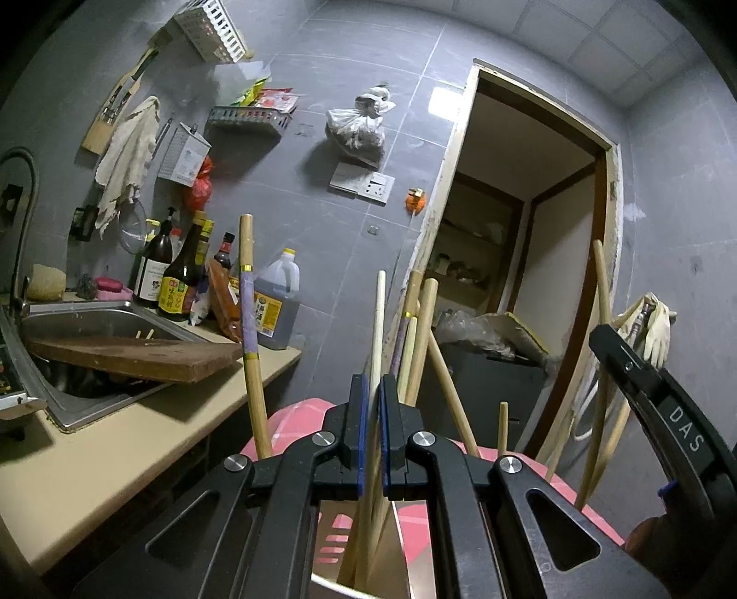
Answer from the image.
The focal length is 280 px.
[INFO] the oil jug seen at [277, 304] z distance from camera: 0.656 meters
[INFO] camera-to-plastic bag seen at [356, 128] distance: 0.646 meters
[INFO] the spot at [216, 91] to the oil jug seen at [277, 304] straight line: 0.720 meters
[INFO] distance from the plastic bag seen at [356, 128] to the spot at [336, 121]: 0.061 meters
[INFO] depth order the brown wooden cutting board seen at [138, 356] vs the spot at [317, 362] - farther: the spot at [317, 362]
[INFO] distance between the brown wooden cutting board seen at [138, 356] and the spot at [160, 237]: 0.474 meters
